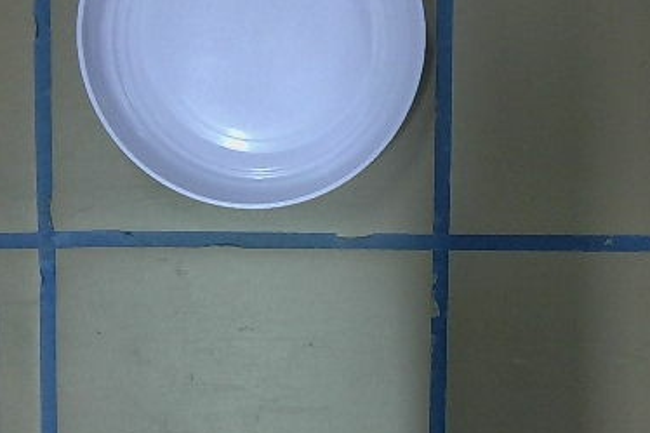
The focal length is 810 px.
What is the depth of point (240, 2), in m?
0.484
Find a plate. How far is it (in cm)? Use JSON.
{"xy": [254, 23], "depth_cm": 48.5}
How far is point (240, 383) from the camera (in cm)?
50.3
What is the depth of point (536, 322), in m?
0.500
